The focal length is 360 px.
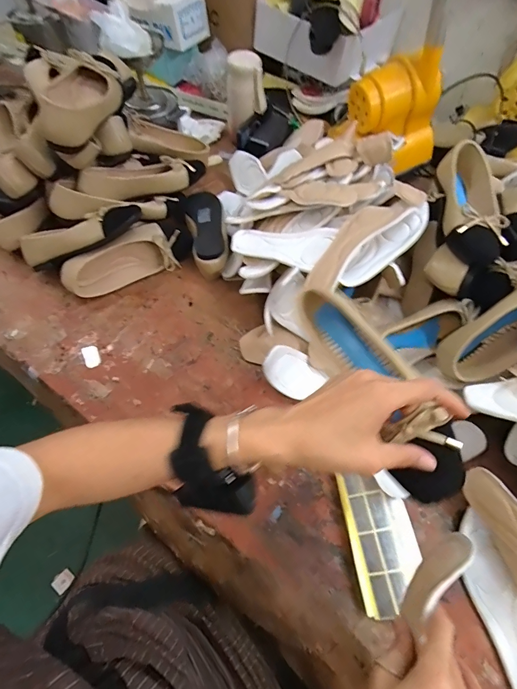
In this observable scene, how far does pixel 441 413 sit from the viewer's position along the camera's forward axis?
29.2 cm

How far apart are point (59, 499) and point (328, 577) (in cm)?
31.0

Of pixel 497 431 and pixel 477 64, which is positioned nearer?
pixel 497 431

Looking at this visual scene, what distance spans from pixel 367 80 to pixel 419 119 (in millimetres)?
135

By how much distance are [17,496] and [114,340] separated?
359mm

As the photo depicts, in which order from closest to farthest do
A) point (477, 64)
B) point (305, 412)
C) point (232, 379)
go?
point (305, 412)
point (232, 379)
point (477, 64)

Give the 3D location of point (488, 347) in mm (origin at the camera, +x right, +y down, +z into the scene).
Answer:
(319, 5, 494)

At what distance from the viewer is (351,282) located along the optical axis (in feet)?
1.488

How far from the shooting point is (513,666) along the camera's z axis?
37.6 centimetres

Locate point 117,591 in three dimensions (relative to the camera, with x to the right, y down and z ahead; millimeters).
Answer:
(-168, 294, 423)

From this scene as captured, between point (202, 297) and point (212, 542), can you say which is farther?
point (202, 297)

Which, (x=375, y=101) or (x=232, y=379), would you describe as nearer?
(x=232, y=379)

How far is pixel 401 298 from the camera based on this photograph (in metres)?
0.601

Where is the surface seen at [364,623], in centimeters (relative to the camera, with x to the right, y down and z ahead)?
(11.8, 31.0, 39.7)

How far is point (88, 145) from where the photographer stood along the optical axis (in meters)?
0.539

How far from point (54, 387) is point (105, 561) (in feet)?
0.831

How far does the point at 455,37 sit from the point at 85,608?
1.271 meters

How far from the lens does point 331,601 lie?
0.403 m

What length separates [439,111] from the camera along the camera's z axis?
1.007 metres

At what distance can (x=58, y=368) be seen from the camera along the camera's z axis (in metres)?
0.548

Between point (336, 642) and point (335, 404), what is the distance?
0.965 feet

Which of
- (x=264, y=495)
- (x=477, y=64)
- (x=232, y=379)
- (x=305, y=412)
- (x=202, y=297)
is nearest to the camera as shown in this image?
(x=305, y=412)

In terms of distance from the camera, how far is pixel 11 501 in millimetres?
245
